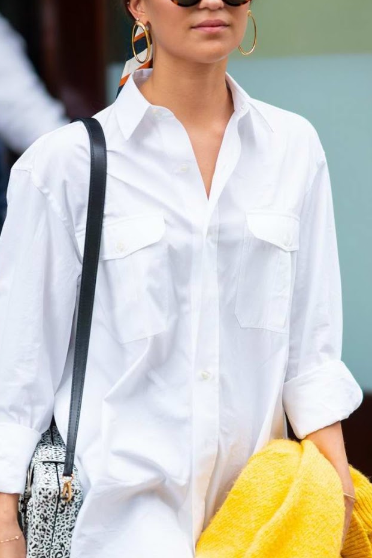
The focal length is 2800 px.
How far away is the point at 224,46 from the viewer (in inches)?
166

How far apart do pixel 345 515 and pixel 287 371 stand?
14.1 inches

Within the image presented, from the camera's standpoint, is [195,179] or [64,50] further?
[64,50]

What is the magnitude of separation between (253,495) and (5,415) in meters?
0.45

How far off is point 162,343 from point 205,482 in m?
0.24

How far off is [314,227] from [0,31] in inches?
137

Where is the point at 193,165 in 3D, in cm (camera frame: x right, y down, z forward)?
(1, -17, 430)

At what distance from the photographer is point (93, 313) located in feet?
14.1

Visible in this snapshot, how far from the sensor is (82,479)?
14.1 ft

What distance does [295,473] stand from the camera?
4.12 metres

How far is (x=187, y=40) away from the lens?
4201 mm

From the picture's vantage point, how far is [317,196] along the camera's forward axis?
179 inches

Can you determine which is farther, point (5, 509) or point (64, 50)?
point (64, 50)

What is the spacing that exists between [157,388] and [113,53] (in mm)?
3427

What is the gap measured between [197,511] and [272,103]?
295 centimetres

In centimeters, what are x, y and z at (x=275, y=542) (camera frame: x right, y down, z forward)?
(13, 38, 400)

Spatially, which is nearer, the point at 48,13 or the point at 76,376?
the point at 76,376

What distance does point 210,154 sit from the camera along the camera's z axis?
4.41 metres

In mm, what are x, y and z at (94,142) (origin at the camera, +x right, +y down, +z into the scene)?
(-140, -208, 4270)

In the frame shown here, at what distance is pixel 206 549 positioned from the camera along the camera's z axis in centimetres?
416

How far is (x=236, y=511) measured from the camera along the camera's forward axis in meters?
4.14
